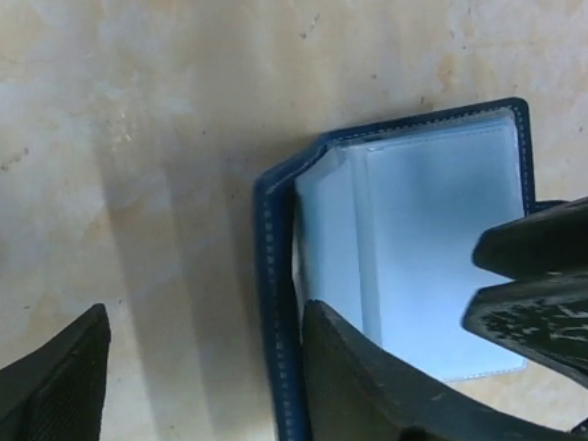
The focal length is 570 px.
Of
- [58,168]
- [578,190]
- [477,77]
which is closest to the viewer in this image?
[58,168]

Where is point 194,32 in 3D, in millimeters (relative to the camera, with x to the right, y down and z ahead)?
(-31, -58, 175)

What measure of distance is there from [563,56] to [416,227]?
0.155 metres

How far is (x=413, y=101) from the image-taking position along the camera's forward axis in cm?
23.9

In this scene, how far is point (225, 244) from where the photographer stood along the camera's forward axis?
0.622 feet

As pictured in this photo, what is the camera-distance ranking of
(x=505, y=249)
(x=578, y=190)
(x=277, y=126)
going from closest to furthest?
(x=505, y=249) → (x=277, y=126) → (x=578, y=190)

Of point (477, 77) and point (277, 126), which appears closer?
point (277, 126)

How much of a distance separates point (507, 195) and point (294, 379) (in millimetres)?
100

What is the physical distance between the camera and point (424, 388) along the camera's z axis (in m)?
0.093

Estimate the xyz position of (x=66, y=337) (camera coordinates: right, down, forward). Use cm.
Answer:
(-4.6, 2.4, 11.1)

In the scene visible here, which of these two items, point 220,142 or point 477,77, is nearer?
point 220,142

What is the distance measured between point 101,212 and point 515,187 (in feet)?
0.458

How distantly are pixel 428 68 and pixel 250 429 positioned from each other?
15.7 centimetres

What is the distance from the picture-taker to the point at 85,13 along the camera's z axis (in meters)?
0.153

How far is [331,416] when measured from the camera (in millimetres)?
114

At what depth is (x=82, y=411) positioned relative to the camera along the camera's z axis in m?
0.108

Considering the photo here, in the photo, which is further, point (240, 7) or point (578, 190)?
point (578, 190)

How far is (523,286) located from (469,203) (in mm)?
62

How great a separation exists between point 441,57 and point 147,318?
6.30 inches

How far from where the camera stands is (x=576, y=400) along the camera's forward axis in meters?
0.351

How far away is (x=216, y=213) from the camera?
0.186m

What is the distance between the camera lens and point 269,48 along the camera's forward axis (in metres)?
0.193

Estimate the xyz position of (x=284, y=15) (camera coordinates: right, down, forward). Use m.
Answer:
(-0.004, -0.069, 0.195)
